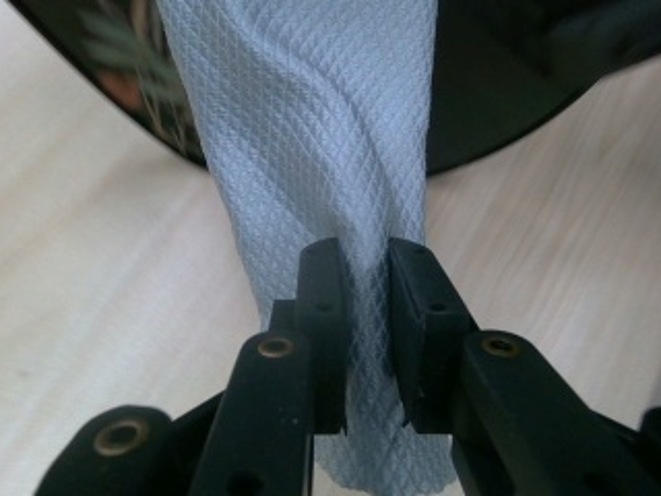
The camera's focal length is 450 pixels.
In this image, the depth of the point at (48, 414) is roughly 17.3 cm.
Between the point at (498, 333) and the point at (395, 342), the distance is 2.5 cm.
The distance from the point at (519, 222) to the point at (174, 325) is 17.0 cm.
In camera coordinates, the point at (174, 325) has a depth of 18.8 cm.
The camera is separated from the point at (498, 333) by 7.3 cm.
